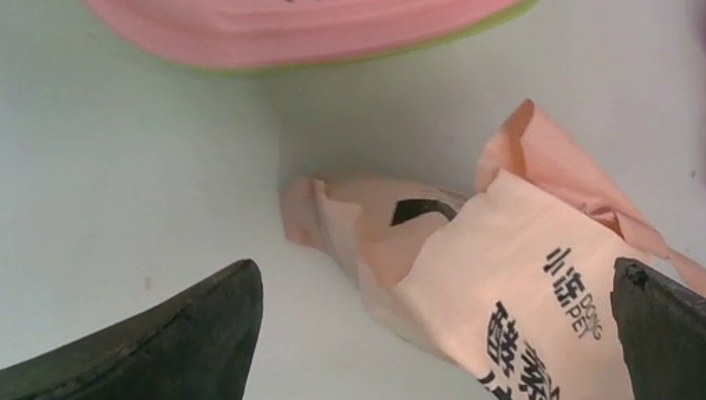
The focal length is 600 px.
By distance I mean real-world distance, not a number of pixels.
the spot at pixel (38, 107) to the spot at pixel (433, 143) straight line	23.0 cm
the spot at pixel (344, 133) to the spot at pixel (234, 357) dist	26.5 cm
viewer distance to the spot at pixel (241, 324)	13.9 cm
point-to-point distance the spot at pixel (287, 378)–the spot at pixel (241, 324)	23.1 cm
the spot at pixel (344, 133) depth (from camera)	38.6 cm
depth at the spot at pixel (234, 357)	13.3 cm
the spot at pixel (433, 143) observed depth	40.4 cm
